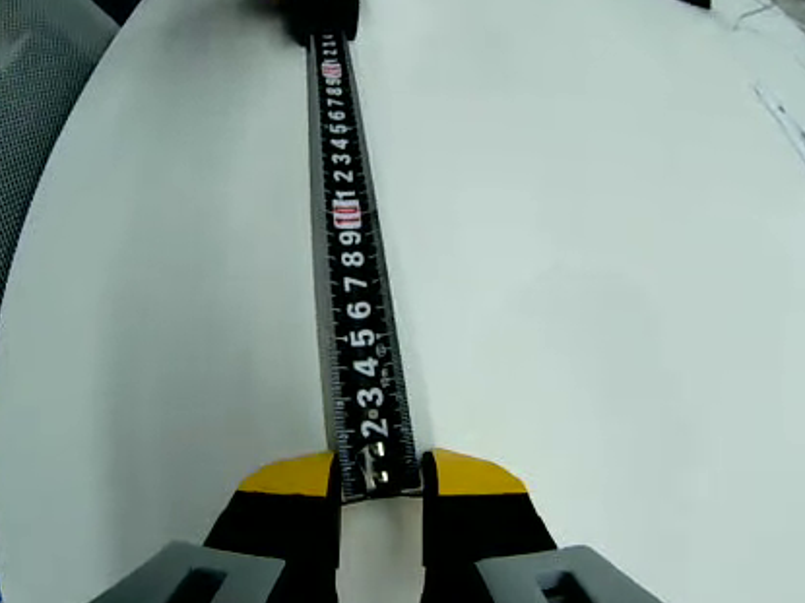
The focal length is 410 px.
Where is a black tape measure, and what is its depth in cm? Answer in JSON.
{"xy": [375, 448], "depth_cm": 11.5}
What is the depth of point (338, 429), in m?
0.120
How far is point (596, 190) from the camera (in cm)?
17.8
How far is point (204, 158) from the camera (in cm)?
19.4
